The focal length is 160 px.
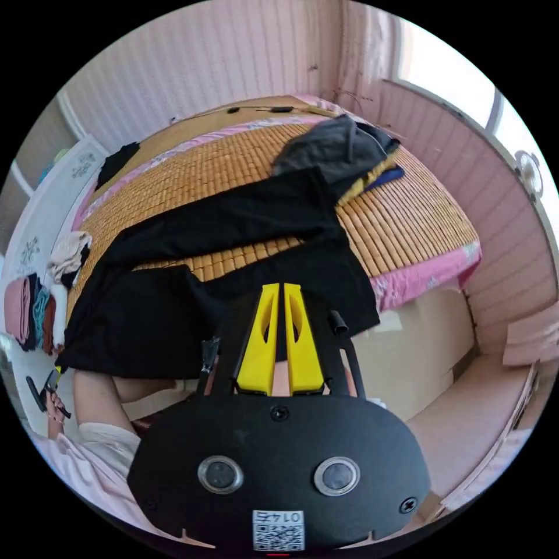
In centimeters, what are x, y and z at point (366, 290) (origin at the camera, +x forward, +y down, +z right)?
(29.2, 0.9, 16.6)

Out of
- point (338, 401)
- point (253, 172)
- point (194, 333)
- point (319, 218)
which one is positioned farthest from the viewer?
point (253, 172)

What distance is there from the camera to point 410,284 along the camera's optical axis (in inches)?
12.12

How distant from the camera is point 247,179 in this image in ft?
1.397

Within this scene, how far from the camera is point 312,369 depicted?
0.063 m

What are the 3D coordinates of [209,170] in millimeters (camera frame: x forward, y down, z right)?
(463, -405, -251)

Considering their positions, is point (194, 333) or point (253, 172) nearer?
point (194, 333)

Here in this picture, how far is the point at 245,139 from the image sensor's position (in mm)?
536

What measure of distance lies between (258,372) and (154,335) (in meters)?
0.347

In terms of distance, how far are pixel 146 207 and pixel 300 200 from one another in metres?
0.550

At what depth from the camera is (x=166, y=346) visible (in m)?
0.277

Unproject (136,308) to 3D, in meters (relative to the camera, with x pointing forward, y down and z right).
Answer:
(0.295, 0.052, -0.337)

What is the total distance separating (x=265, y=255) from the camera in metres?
0.332

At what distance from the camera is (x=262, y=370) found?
6.4 centimetres

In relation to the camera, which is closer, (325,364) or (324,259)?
(325,364)

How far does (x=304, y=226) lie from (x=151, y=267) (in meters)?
0.394

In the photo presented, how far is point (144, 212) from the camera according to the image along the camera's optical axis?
0.431m

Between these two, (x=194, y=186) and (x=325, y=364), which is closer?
(x=325, y=364)

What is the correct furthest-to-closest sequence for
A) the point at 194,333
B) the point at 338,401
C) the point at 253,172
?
the point at 253,172, the point at 194,333, the point at 338,401

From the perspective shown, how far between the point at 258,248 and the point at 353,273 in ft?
0.664

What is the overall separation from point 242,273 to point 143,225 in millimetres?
405

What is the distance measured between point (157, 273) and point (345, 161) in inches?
20.57

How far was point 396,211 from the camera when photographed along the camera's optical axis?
1.177 ft
